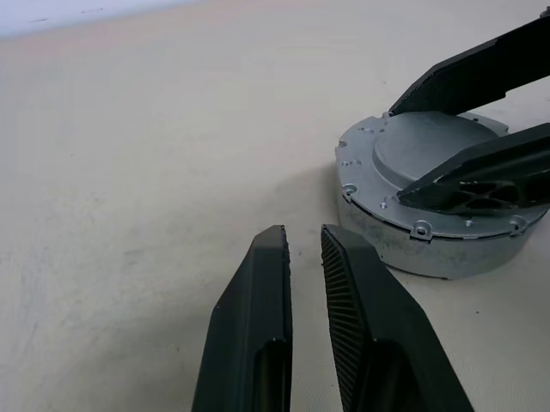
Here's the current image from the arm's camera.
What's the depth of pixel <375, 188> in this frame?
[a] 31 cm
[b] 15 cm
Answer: b
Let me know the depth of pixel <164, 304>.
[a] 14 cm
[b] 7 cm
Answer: a
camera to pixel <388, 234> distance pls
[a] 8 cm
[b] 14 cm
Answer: b
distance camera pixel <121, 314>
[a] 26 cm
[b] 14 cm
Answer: b
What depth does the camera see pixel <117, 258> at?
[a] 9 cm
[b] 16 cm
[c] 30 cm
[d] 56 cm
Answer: b
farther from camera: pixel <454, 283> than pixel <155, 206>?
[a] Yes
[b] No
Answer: b
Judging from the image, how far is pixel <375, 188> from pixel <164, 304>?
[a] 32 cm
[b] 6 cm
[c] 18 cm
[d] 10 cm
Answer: d
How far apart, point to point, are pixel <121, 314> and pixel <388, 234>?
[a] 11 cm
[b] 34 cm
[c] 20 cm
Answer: a
